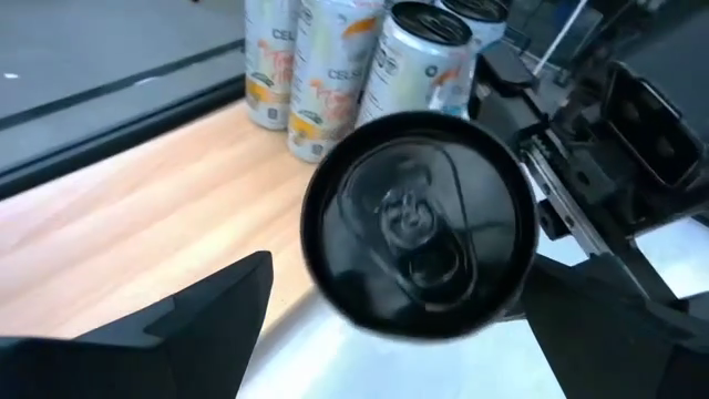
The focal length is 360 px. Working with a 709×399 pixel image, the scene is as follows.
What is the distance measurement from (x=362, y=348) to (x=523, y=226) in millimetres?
232

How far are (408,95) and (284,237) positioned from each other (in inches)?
5.56

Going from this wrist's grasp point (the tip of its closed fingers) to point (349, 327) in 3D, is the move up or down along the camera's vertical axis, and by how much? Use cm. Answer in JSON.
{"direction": "down", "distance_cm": 8.3}

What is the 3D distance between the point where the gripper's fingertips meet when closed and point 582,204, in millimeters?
117

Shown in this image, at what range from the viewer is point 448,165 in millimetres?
88

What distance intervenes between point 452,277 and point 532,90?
14.6 centimetres

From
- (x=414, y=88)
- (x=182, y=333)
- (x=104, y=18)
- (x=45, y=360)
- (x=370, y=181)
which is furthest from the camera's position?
(x=104, y=18)

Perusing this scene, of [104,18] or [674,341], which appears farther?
[104,18]

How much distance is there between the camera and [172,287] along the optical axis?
238 millimetres

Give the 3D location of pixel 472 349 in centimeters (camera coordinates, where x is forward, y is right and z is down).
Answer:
(30.5, 9.8, 12.5)

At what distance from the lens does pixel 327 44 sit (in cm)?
24.7

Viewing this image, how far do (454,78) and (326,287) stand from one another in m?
0.187

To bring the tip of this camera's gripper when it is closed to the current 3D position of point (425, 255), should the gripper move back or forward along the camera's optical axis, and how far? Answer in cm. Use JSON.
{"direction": "back", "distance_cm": 2.3}

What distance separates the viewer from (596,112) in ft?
0.533

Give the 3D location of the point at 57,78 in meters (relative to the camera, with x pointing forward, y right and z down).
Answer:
(1.586, -1.345, -0.559)

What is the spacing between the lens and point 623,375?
0.222 feet

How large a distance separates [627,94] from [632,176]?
0.137 feet

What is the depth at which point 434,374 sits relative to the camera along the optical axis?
285 millimetres

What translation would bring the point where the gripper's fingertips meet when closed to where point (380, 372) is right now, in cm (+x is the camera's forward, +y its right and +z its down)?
(16.7, 0.7, 11.2)

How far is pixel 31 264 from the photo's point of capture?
0.744 ft

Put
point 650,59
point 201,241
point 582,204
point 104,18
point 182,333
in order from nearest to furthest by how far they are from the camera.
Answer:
point 182,333 < point 650,59 < point 582,204 < point 201,241 < point 104,18

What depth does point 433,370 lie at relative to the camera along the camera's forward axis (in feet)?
0.941

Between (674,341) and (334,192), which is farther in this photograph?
(334,192)

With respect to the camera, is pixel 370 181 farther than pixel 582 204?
No

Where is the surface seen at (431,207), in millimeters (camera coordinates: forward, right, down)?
(87, 18, 1)

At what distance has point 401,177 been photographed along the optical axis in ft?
0.292

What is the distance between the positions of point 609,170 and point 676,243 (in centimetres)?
42.7
